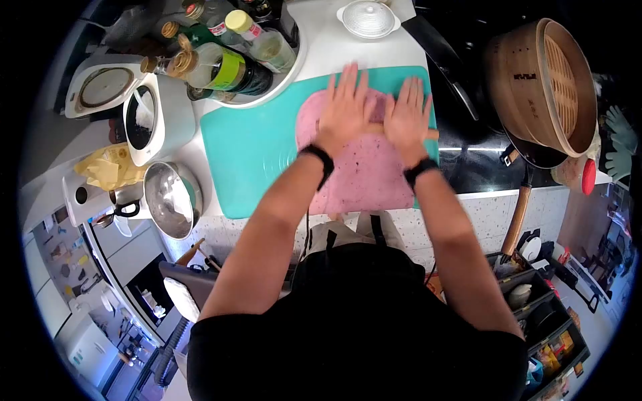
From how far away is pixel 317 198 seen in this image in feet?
1.699

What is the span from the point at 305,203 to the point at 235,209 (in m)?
0.318

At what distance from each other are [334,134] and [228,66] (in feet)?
0.786

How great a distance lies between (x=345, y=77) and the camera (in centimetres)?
36.1

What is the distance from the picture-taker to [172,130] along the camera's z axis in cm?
45.7

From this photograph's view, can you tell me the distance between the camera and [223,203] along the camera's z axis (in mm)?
541

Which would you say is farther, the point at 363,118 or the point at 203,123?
the point at 203,123

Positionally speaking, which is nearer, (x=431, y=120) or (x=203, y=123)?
(x=431, y=120)

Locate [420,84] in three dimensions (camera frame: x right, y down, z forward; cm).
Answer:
(19.1, -25.4, 36.8)

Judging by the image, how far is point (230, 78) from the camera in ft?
0.854

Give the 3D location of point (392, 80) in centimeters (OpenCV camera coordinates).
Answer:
(12.6, -25.5, 37.2)

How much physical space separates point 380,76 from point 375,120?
10.2cm

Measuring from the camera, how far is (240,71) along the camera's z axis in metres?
0.274

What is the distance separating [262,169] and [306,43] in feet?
1.099

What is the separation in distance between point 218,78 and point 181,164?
1.417 feet

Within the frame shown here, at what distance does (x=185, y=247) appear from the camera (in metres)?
1.718

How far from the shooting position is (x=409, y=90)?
370 millimetres

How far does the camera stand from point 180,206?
569mm

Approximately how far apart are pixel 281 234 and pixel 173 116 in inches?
21.16

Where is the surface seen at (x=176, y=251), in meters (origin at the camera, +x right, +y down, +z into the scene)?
(-1.756, 0.572, 1.757)
